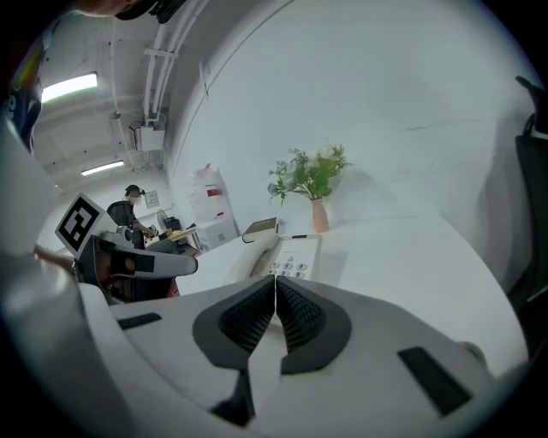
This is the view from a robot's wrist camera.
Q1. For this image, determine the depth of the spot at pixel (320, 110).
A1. That's 45.1 cm.

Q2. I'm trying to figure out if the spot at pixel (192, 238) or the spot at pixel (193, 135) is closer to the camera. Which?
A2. The spot at pixel (193, 135) is closer to the camera.

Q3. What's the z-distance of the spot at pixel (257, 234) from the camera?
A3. I'd say 59.1 cm.

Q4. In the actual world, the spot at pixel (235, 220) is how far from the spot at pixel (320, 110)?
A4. The distance is about 103.4 cm.

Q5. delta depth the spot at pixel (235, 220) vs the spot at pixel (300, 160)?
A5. Something like 74.1 cm.

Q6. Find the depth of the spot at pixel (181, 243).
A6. 360.8 cm from the camera.

